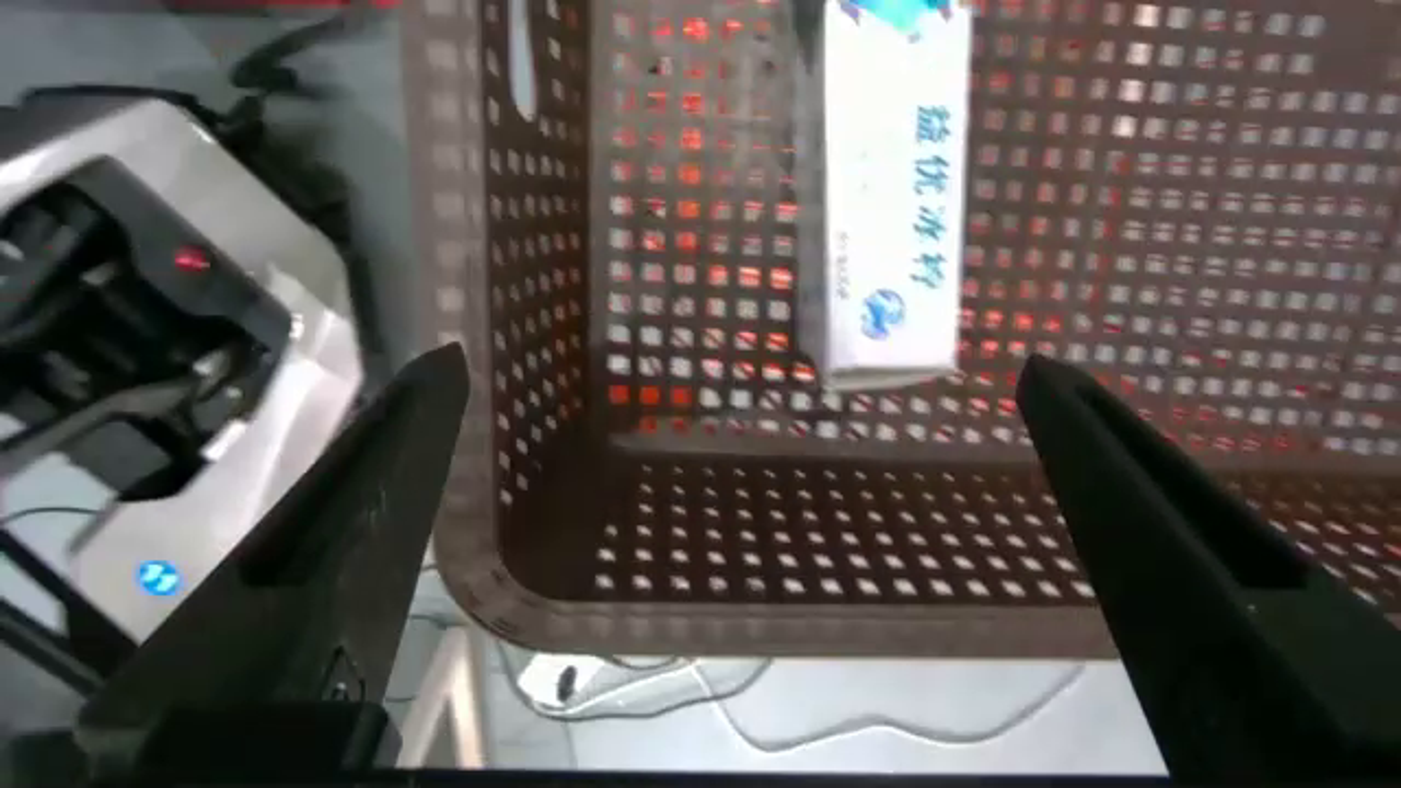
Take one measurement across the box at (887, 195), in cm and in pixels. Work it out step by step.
Physical size ~ 3.7 cm
Edge pixels: (824, 195), (964, 195)
Size in the image = 964 - 824 = 140 px
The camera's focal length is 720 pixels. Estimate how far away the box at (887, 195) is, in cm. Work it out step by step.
Distance from the camera = focal length * physical size / size in the image = 720 * 3.7 / 140 = 19.0 cm
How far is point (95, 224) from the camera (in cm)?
78.1
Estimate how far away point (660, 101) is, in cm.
23.3
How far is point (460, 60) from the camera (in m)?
0.16
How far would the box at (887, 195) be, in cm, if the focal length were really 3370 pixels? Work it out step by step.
Distance from the camera = focal length * physical size / size in the image = 3370 * 3.7 / 140 = 89.1 cm
